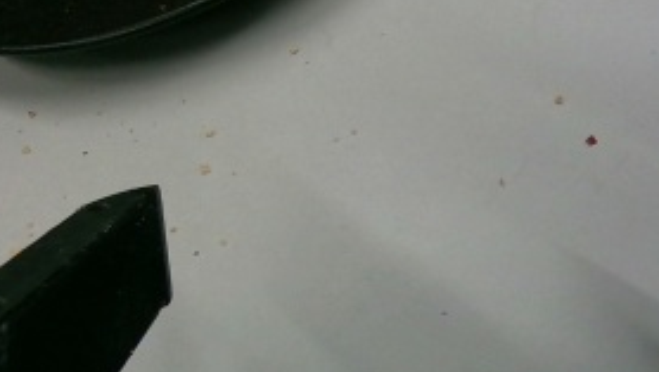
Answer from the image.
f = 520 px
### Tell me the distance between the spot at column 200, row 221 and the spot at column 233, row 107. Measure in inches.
The distance is about 1.6 in.

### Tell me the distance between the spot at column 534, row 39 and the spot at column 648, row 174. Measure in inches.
The distance is about 2.2 in.

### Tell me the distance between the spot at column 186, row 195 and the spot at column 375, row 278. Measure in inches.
The distance is about 2.5 in.

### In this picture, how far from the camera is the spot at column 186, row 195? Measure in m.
Maybe 0.154 m.

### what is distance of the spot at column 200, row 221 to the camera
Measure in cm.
14.8 cm or so.

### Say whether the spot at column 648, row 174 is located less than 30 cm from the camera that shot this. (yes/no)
Yes

